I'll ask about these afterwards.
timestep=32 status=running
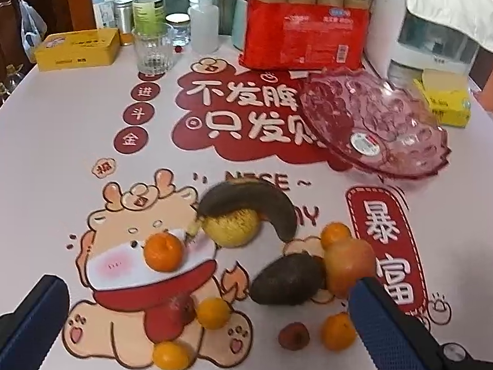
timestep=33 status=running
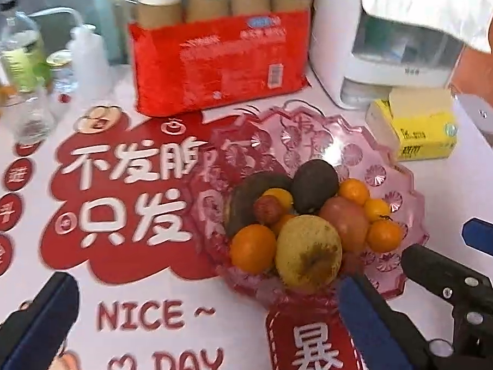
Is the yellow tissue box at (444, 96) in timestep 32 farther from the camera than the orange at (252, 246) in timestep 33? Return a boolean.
True
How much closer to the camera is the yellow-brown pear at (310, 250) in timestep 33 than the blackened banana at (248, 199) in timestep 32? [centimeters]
7.1 centimetres.
